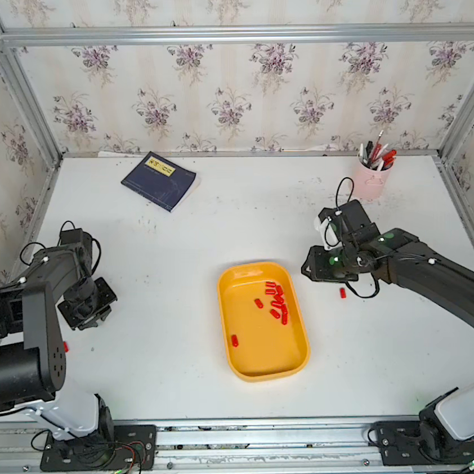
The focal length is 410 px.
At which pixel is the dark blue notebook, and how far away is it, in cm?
(168, 184), 114.3 cm
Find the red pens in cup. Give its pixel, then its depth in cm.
(376, 155), 108.6 cm
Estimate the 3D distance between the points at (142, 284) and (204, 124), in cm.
48.7
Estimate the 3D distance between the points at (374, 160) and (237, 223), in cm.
39.9
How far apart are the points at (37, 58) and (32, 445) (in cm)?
84.8
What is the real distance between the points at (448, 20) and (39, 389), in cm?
108.8
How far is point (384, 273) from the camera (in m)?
0.630
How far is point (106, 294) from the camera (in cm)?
83.9
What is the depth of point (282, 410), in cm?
79.3
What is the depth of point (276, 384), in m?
0.815
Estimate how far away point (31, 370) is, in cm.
45.2
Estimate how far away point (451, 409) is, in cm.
61.9
